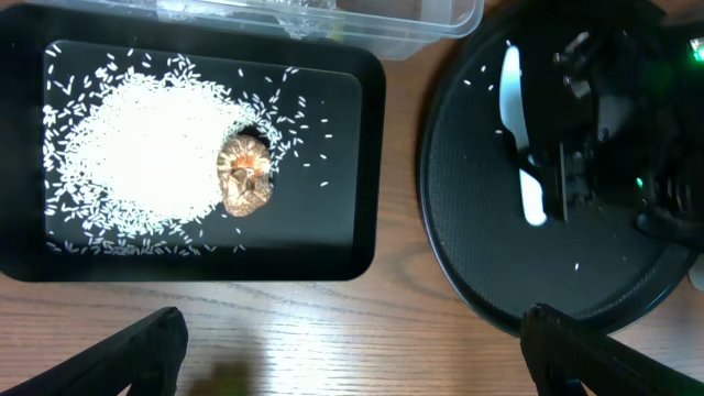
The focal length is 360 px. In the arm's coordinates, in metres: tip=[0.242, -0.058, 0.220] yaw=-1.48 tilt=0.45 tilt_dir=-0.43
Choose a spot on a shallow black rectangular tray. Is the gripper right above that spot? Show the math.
Shallow black rectangular tray: pixel (309, 234)
Going straight down, the gripper lands at: (294, 218)
Offset right in the picture ≈ 0.014 m
Offset up in the picture ≈ -0.015 m
Picture right, in the arm's axes = (cos(yaw), sin(yaw)) = (cos(-1.48), sin(-1.48)) = (0.091, -0.996)
Picture up, in the arm's axes = (-sin(yaw), cos(yaw)) = (0.996, 0.091)
Move = offset right × picture right + offset up × picture up = 0.014 × (0.091, -0.996) + (-0.015) × (0.996, 0.091) = (-0.014, -0.015) m
New position = tip + move = (0.242, -0.058) + (-0.014, -0.015) = (0.228, -0.073) m
Length of the move = √((-0.014)² + (-0.015)²) = 0.021 m
Lined up (within 0.02 m)? 0.021 ≥ 0.02, so no
